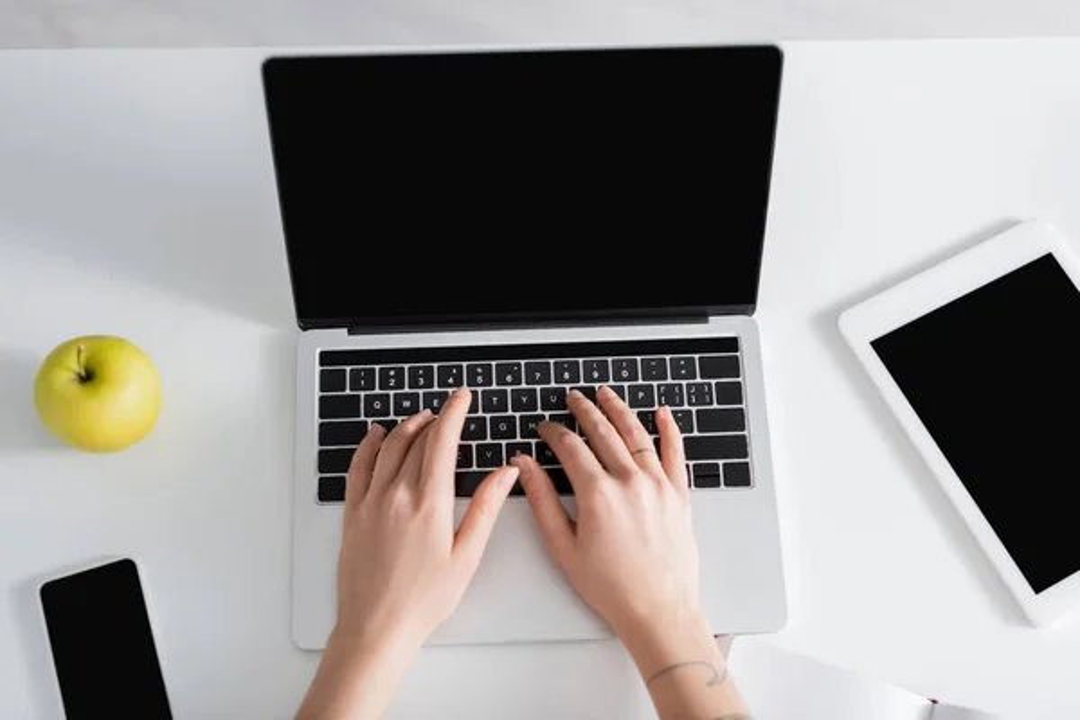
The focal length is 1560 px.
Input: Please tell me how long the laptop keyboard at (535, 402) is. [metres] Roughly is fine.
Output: 0.27 m.
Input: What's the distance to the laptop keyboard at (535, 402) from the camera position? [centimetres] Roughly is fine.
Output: 98 cm.
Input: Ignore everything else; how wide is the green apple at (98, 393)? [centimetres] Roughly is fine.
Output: 8 cm.
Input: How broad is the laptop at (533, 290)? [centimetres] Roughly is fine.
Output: 30 cm.
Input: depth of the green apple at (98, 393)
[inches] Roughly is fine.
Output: 37 in.
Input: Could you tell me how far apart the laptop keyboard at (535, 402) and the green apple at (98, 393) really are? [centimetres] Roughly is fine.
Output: 27 cm.
